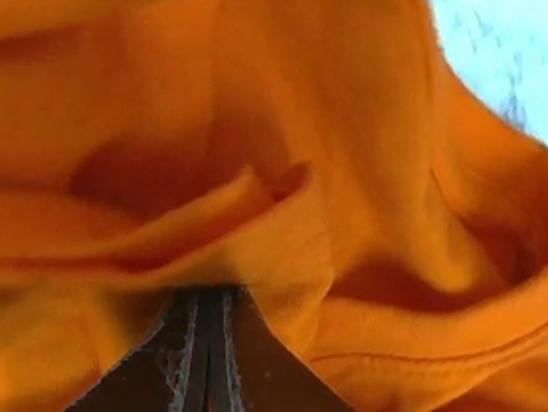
How far is it from pixel column 357, row 64 over to pixel column 452, row 228? (in millimetres) No need to be exact. Use a full sentence. The actual distance between pixel column 357, row 64 and pixel column 452, row 228 is close to 42 millimeters.
So which is further, pixel column 6, row 6 or pixel column 361, row 121? Use a full sentence. Between pixel column 6, row 6 and pixel column 361, row 121, the greater distance from the camera belongs to pixel column 361, row 121.
Estimate the distance from the camera to pixel column 357, row 64. (in millimetres) No need to be exact. Use a full sentence. Pixel column 357, row 64 sits 140 millimeters from the camera.
I want to know how far pixel column 283, row 72 is from the camera. (in millimetres) No need to be exact. Use a full sentence. The estimated depth of pixel column 283, row 72 from the camera is 140 millimeters.
Estimate the camera's range to pixel column 452, row 228. (in millimetres) No need to be exact. Use a full sentence. Seen from the camera, pixel column 452, row 228 lies at a depth of 160 millimeters.
Tell me the distance from the viewpoint to pixel column 521, row 100. (in millimetres) No need to be exact. Use a full sentence. Measured from the camera, pixel column 521, row 100 is 177 millimeters away.
Taking depth into account, what's the distance between pixel column 283, row 72 and pixel column 361, row 121? (in millimetres) No need to be exact. Use a full sentence. The real-world distance between pixel column 283, row 72 and pixel column 361, row 121 is approximately 17 millimeters.
Can you tell how far pixel column 315, row 391 is from the camera? (in millimetres) No need to be exact. Use a full sentence. The camera sees pixel column 315, row 391 at a depth of 90 millimeters.
